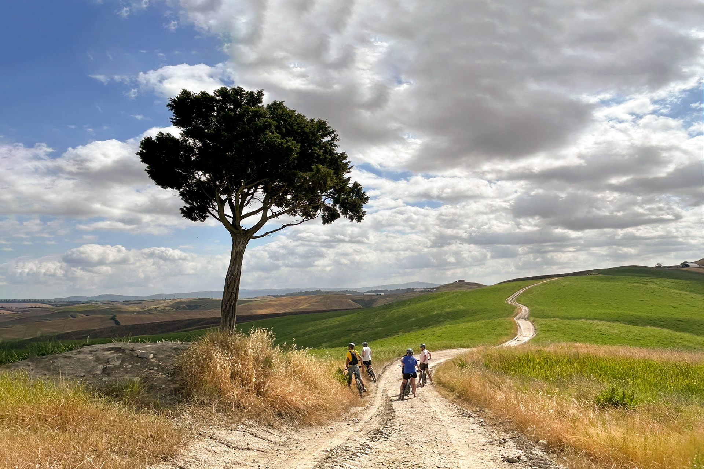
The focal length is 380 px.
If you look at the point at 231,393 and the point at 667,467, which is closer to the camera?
the point at 667,467

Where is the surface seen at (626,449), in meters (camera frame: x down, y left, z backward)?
(4.04, -5.17, -7.14)

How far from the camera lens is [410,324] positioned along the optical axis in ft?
213

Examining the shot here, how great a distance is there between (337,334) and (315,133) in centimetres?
5020

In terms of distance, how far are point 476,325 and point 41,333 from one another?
50588 mm

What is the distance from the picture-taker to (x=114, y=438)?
668 centimetres

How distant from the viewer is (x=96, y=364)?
1065 cm

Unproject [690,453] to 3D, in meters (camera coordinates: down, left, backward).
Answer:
(3.76, -5.80, -6.50)

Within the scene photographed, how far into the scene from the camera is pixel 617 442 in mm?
7375

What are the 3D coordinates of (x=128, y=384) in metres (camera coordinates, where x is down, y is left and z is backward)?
(3.71, 5.52, -9.40)

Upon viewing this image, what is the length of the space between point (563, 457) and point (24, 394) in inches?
423

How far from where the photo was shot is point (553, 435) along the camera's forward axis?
870cm

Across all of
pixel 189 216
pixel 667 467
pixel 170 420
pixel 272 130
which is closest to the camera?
pixel 667 467

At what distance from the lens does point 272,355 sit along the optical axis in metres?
12.3

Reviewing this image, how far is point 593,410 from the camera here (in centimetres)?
1092

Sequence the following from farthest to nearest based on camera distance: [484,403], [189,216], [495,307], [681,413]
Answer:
[495,307] → [189,216] → [484,403] → [681,413]

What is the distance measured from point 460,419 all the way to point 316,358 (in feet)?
24.4

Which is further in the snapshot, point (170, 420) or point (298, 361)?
point (298, 361)

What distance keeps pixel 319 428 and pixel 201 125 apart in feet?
43.8

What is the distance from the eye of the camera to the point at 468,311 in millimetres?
67812

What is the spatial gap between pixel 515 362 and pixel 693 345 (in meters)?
30.6

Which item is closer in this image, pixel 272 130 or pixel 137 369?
pixel 137 369

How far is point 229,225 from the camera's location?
17.5m
